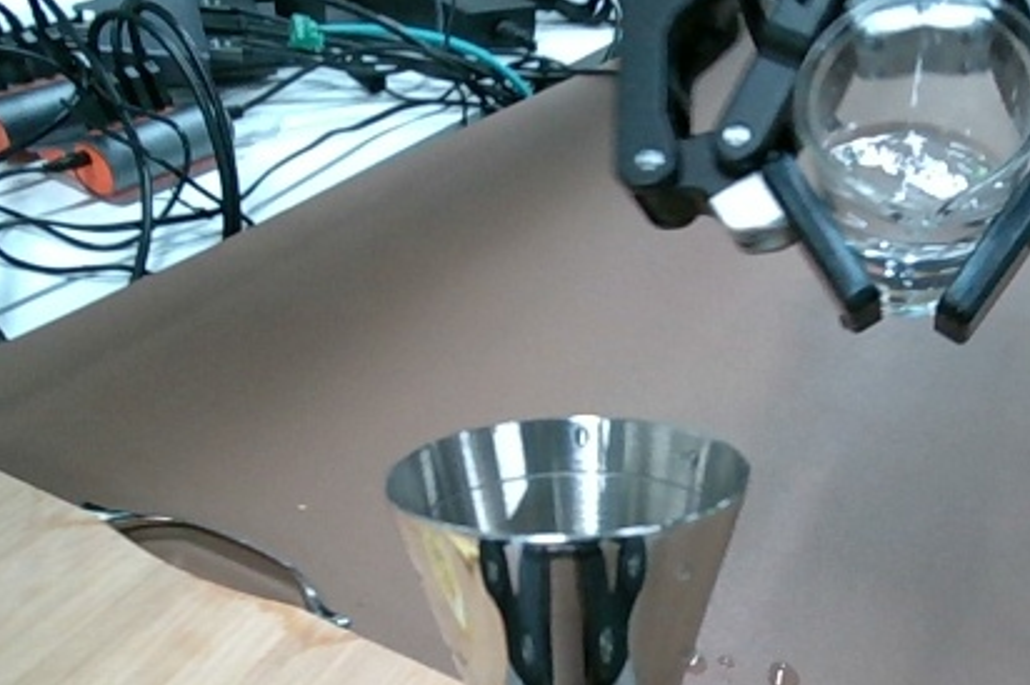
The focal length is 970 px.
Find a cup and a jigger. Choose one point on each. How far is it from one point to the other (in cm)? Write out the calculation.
Cup: at (926, 98), depth ≈ 21.0 cm
Jigger: at (566, 538), depth ≈ 10.5 cm
Gap in the image plane ≈ 11.2 cm
Depth gap = 21.0 - 10.5 = 10.5 cm
Total distance = √(gap in the image plane² + depth gap²) = √(11.2² + 10.5²) = 15.4 cm
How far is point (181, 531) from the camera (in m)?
0.34
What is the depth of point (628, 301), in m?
0.53
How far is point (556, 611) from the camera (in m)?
0.11
